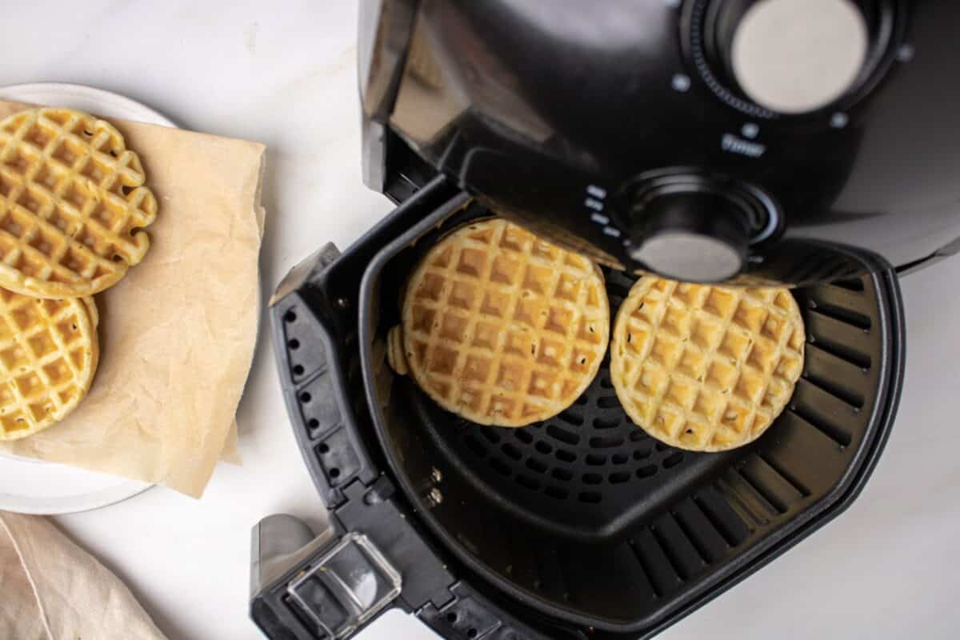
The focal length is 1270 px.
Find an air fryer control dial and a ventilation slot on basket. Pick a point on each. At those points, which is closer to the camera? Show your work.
Air fryer control dial: pixel (691, 234), depth ≈ 42.4 cm
Ventilation slot on basket: pixel (840, 313), depth ≈ 60.4 cm
Depths: 42.4 < 60.4
Closer: air fryer control dial
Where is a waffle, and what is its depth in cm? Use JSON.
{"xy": [503, 324], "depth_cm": 64.2}
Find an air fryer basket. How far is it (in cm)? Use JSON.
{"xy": [624, 482], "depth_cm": 64.9}
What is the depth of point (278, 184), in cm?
71.2
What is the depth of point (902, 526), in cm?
73.0
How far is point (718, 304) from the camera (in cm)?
64.2
